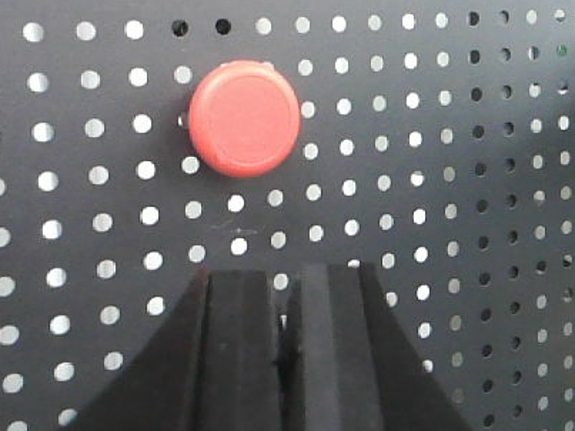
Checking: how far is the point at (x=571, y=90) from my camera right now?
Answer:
0.32 meters
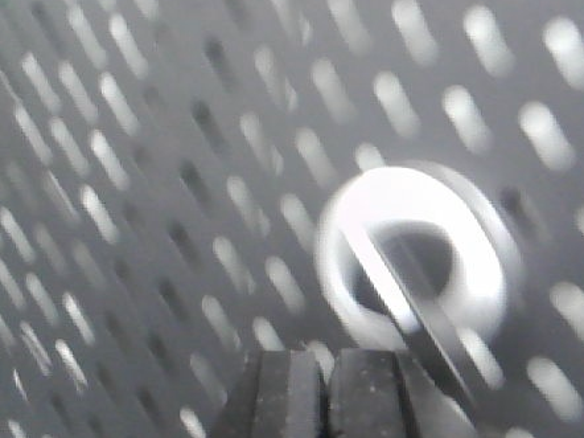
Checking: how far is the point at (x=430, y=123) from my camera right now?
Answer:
0.14 meters
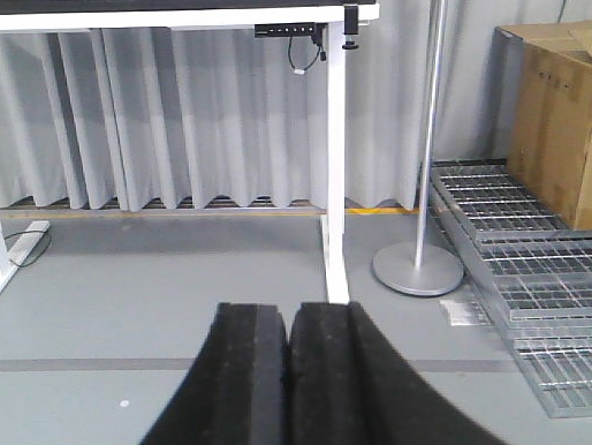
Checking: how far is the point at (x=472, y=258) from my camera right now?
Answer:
1.67 meters
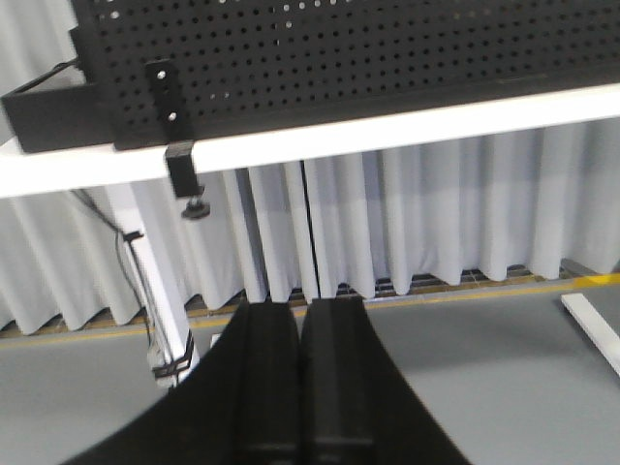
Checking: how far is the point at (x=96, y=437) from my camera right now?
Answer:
1.20 meters
